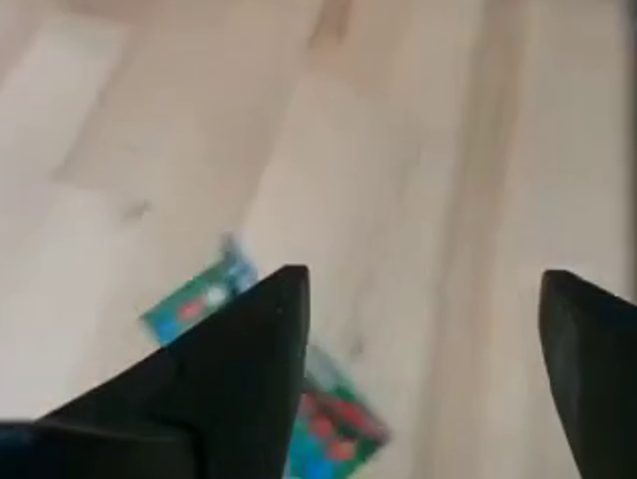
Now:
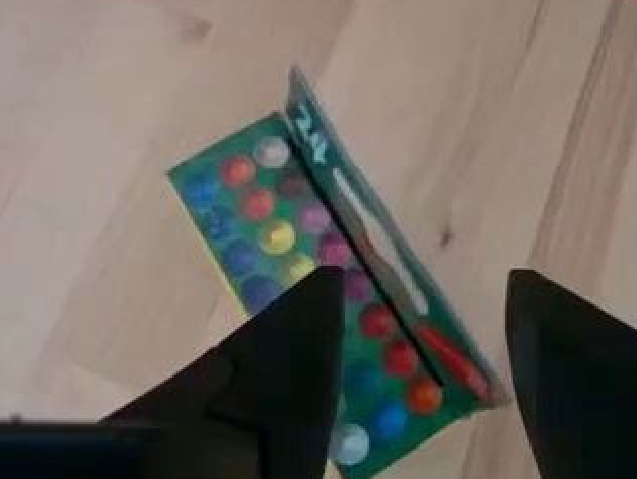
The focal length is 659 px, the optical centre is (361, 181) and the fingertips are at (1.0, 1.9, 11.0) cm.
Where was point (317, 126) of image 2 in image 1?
[244, 268]
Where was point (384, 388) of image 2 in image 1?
[312, 448]
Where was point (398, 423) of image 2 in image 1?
[327, 469]
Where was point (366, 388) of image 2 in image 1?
[300, 449]
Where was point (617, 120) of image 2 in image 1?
[479, 249]
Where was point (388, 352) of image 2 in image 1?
[311, 422]
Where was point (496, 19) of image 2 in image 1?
[375, 179]
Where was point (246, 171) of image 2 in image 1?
[196, 310]
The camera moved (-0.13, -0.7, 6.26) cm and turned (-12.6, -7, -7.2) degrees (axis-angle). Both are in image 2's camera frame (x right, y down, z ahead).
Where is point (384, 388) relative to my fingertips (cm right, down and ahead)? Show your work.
Same point in image 1: (312, 448)
Lens distortion: small
Corrected for the turn = (312, 448) rotated by (12.6, 7, 7.2) degrees = (371, 288)
Parallax in y = 288 - 388 = -100 px
Pixels from centre = 288 - 181 = 107 px
Depth = (focal length × move down - pixels from centre × move ahead) / parallax = (659 × (-0.7) - 107 × 6.26) / (-100) = (-461.3 - 669.82) / (-100) = -1131.12 / (-100) = 11.3 cm
Right of the camera = (x - centre x) × depth / focal length = (384 - 361) × 11.3 / 659 = 0.4 cm
Down from the camera = (y - centre y) × depth / focal length = (388 - 181) × 11.3 / 659 = 3.5 cm
From the fingertips = (right, down, depth) - fingertips = (0.4, 3.5, 11.3) - (1.0, 1.9, 11.0) = (-0.6, 1.6, 0.3) cm
Between the fingers? maybe
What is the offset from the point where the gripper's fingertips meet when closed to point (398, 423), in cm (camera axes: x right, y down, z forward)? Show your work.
Same point in image 1: (327, 469)
Lens distortion: small
Corrected for the turn = (327, 469) rotated by (12.6, 7, 7.2) degrees = (383, 308)
Parallax in y = 308 - 423 = -115 px
Pixels from centre = 308 - 181 = 127 px
Depth = (focal length × move down - pixels from centre × move ahead) / parallax = (659 × (-0.7) - 127 × 6.26) / (-115) = (-461.3 - 795.02) / (-115) = -1256.32 / (-115) = 10.9 cm
Right of the camera = (x - centre x) × depth / focal length = (398 - 361) × 10.9 / 659 = 0.6 cm
Down from the camera = (y - centre y) × depth / focal length = (423 - 181) × 10.9 / 659 = 4.0 cm
From the fingertips = (right, down, depth) - fingertips = (0.6, 4.0, 10.9) - (1.0, 1.9, 11.0) = (-0.4, 2.1, -0.1) cm
Between the fingers? no
